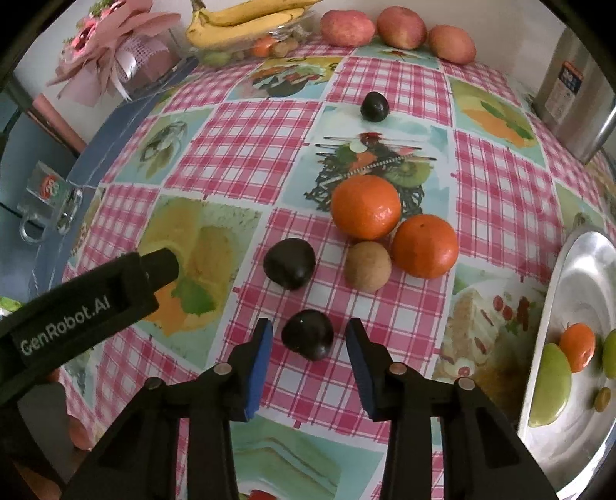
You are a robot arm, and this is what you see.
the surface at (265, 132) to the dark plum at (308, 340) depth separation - 7.3 centimeters
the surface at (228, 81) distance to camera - 23.1 centimeters
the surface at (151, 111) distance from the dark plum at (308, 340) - 40.9 centimeters
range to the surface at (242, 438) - 11.4 centimeters
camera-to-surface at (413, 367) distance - 11.5 centimeters
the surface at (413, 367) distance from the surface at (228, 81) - 36.3 centimeters
